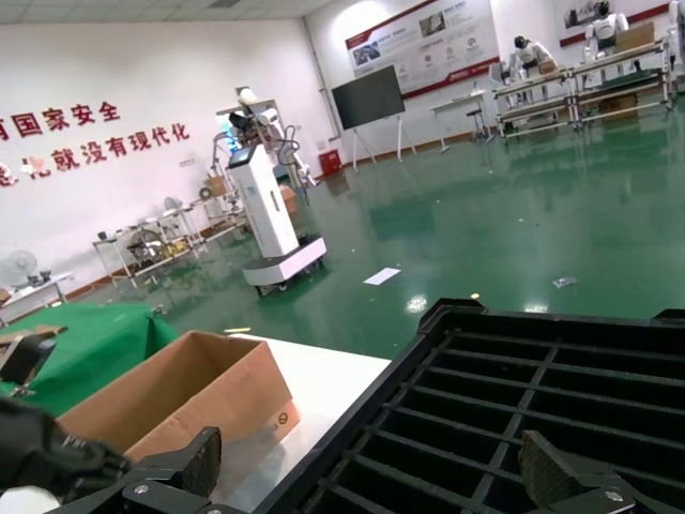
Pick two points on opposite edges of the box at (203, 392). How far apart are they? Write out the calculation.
Actual size ≈ 34.4 cm
Endpoints: (77, 405), (284, 384)
Size in the image = sqrt((284 - 77)^2 + (405 - 384)^2) = 208 px
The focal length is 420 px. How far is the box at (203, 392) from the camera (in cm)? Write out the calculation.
Distance from the camera = focal length * actual size / size in the image = 420 * 34.4 / 208 = 69.5 cm
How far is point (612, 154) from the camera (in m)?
4.22
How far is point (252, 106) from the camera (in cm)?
360.6
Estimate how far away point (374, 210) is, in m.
5.15
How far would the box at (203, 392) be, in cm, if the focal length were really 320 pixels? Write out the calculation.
Distance from the camera = focal length * actual size / size in the image = 320 * 34.4 / 208 = 52.9 cm
